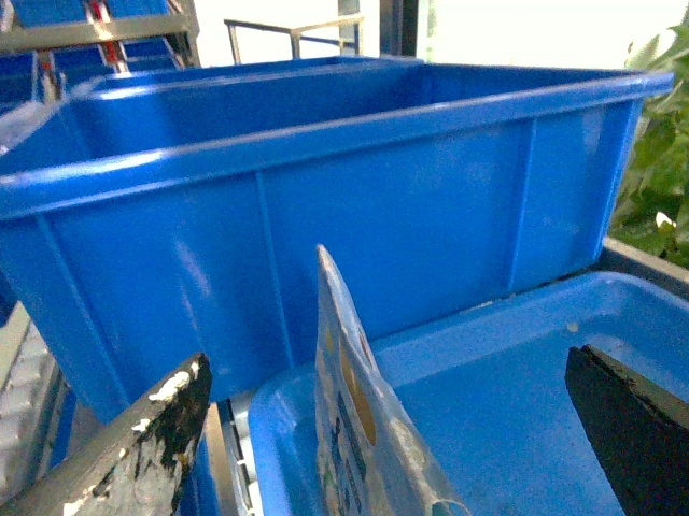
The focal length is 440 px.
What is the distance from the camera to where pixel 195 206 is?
22.1 centimetres

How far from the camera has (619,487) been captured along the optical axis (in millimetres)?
89

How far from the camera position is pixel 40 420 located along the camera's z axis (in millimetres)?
340

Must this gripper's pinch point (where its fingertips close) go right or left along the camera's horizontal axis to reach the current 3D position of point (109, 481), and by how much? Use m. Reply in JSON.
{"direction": "left", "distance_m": 0.045}

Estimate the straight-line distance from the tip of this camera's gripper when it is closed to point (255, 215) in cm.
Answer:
15.7

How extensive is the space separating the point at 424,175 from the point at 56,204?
7.78 inches

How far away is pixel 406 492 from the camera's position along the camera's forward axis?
0.321 ft

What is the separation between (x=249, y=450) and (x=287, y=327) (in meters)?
0.089

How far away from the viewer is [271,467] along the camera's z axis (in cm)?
24.0

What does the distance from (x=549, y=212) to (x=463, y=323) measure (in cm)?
11.3

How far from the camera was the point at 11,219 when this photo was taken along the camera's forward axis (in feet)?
0.625

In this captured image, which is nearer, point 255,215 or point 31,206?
point 31,206

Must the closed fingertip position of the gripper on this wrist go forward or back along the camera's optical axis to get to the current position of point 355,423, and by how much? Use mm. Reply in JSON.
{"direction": "forward", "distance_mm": 44}

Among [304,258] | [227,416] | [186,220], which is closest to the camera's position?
[186,220]

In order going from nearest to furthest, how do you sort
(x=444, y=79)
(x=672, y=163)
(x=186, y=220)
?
(x=186, y=220) < (x=444, y=79) < (x=672, y=163)

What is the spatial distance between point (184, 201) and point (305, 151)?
0.067 metres

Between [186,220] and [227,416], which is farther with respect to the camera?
[227,416]

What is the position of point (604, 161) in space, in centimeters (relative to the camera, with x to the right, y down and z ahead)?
(19.9, -8.5, 34.3)

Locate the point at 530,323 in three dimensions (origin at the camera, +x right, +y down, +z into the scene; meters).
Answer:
(0.141, 0.045, 0.346)

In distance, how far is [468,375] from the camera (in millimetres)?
320

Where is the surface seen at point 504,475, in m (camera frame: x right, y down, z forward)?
(0.087, 0.121, 0.250)

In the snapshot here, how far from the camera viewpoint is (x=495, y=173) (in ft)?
0.980

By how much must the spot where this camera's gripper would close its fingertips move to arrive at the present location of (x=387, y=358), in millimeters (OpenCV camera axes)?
(15, 42, 209)

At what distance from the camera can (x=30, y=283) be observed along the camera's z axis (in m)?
0.209

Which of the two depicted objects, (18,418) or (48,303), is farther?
(18,418)

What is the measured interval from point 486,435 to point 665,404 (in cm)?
21.5

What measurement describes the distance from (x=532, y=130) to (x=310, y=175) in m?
0.161
